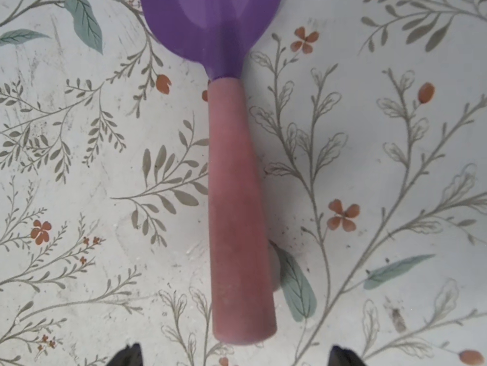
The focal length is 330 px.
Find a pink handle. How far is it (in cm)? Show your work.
Pixel: (241, 280)
Edges: (208, 212), (262, 209)
Apparent size = sqrt((262 - 208)^2 + (212 - 209)^2) = 54 px
Physical size ≈ 2.2 cm
Depth = focal length * physical size / apparent size = 330 * 2.2 / 54 = 13.4 cm
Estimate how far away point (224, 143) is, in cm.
14.0
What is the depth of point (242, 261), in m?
0.13
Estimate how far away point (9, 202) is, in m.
0.20
